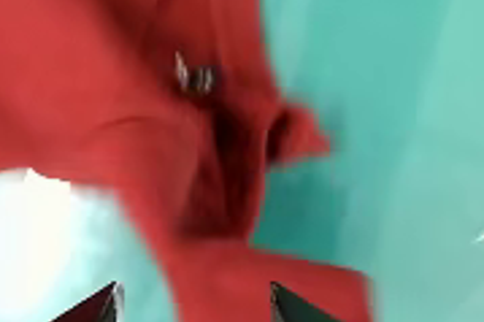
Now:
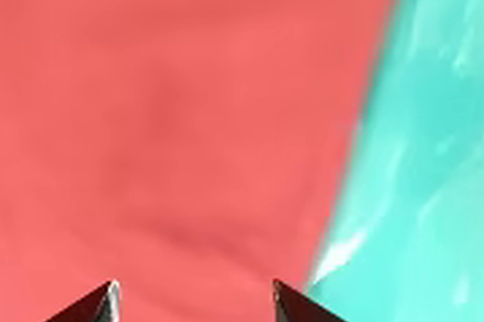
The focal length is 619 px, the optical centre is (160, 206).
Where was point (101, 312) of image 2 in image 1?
on the gripper
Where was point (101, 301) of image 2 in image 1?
on the gripper
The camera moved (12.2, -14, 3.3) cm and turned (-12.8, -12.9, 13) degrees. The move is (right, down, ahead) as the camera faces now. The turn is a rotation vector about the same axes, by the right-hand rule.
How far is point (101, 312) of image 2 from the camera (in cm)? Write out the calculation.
In image 1: it moves with the camera, so can't triangulate
Estimated depth ~ 14.8 cm
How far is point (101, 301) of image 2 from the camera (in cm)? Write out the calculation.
In image 1: it moves with the camera, so can't triangulate
Estimated depth ~ 15.3 cm
